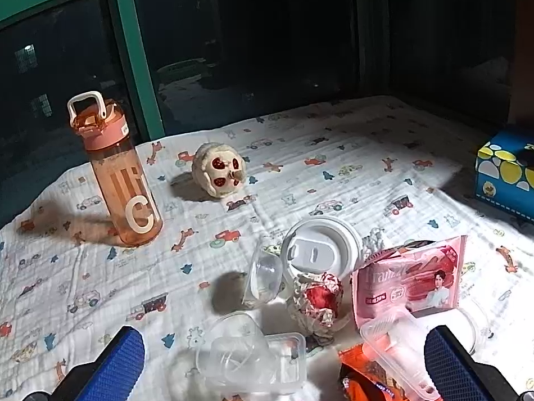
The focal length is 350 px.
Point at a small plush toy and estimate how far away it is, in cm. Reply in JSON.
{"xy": [217, 170], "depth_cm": 53.3}
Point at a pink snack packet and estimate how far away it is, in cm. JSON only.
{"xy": [411, 280], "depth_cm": 31.3}
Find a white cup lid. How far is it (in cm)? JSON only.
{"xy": [318, 246], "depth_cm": 37.0}
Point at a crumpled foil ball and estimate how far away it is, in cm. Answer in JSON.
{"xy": [318, 308], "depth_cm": 31.2}
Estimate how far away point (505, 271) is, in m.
0.361
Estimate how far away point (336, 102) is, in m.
0.841
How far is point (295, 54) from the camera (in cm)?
76.4
